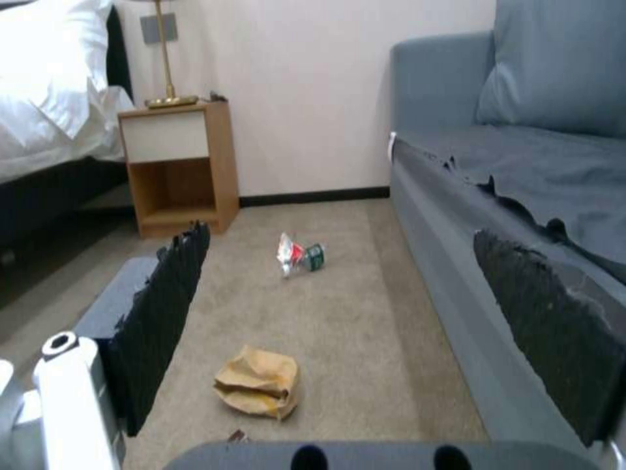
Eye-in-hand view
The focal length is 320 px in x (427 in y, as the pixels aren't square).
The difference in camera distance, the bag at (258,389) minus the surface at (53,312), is -373 millimetres.
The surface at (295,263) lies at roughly 1147 millimetres from the camera.
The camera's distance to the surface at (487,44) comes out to 1357 millimetres.
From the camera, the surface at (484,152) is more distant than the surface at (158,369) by 719 millimetres.
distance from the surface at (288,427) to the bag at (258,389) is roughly 84 millimetres
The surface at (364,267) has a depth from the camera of 1146 millimetres.
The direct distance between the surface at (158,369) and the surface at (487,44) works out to 1637 millimetres.
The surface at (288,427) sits 636 millimetres from the camera.
